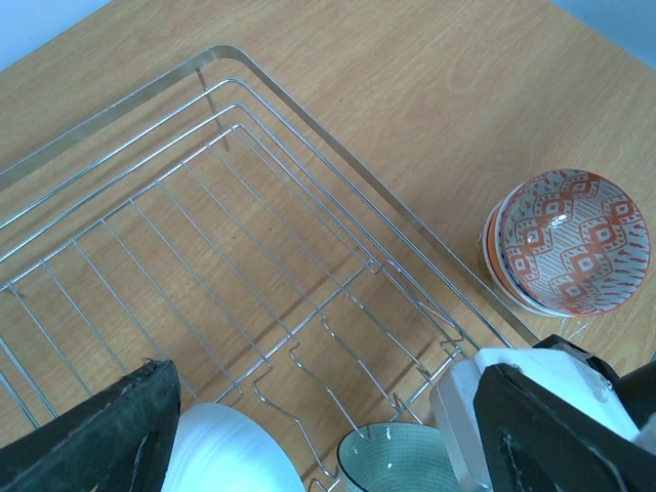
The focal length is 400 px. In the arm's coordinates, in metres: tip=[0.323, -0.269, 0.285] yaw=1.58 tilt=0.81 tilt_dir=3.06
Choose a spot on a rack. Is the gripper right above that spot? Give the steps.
Rack: at (251, 263)
Going straight down, the gripper lands at: (297, 389)
Error right in the picture ≈ -0.048 m
Error up in the picture ≈ 0.113 m
Picture right, in the arm's axes = (cos(yaw), sin(yaw)) = (cos(1.58), sin(1.58)) = (-0.009, 1.000)
Picture up, in the arm's axes = (-sin(yaw), cos(yaw)) = (-1.000, -0.009)
Move = error right × picture right + error up × picture up = -0.048 × (-0.009, 1.000) + 0.113 × (-1.000, -0.009) = (-0.113, -0.049) m
Target = tip + move = (0.323, -0.269) + (-0.113, -0.049) = (0.210, -0.318) m
Length of the move = √((-0.113)² + (-0.049)²) = 0.123 m
Lined up (within 0.02 m)? 0.123 ≥ 0.02, so no
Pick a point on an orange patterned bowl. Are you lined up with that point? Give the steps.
Orange patterned bowl: at (575, 236)
Going straight down, the gripper lands at: (297, 389)
Error right in the picture ≈ 0.242 m
Error up in the picture ≈ 0.132 m
Picture right, in the arm's axes = (cos(yaw), sin(yaw)) = (cos(1.58), sin(1.58)) = (-0.009, 1.000)
Picture up, in the arm's axes = (-sin(yaw), cos(yaw)) = (-1.000, -0.009)
Move = error right × picture right + error up × picture up = 0.242 × (-0.009, 1.000) + 0.132 × (-1.000, -0.009) = (-0.134, 0.241) m
Target = tip + move = (0.323, -0.269) + (-0.134, 0.241) = (0.189, -0.028) m
Length of the move = √((-0.134)² + 0.241²) = 0.276 m
Lined up (within 0.02 m)? 0.276 ≥ 0.02, so no
